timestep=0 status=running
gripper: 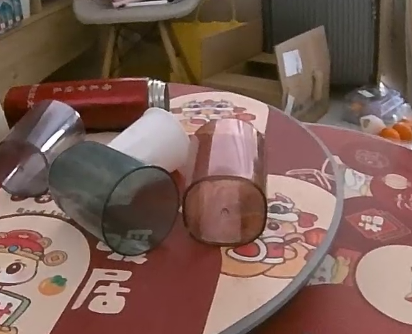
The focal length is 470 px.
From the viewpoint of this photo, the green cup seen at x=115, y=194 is 1.0 feet away.
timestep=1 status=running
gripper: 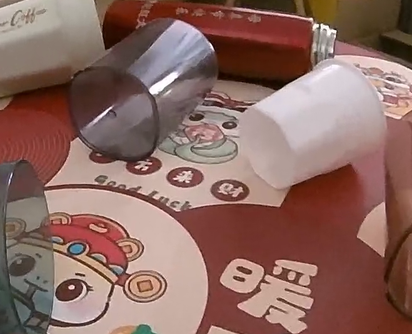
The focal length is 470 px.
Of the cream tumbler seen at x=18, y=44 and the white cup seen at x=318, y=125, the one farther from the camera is the cream tumbler.
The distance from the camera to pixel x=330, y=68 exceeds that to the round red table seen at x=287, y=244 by 0.1 feet.
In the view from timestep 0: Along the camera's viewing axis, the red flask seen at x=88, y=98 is 1.7 feet out.
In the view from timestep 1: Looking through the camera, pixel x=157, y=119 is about 0.8 feet away.
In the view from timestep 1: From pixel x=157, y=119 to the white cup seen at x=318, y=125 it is 0.3 feet.
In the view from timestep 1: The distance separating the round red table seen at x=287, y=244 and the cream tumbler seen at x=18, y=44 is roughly 0.8 feet.
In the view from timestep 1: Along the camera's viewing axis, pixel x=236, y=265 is 0.7 feet out.
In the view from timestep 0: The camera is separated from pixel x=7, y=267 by 1.1 feet.
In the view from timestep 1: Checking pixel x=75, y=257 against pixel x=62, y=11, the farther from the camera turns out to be pixel x=62, y=11.
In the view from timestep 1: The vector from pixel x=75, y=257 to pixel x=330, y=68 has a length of 0.6 feet.
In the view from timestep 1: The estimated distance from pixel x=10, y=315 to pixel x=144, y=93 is 0.5 feet.
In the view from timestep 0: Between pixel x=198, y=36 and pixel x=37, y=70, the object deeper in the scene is pixel x=198, y=36.
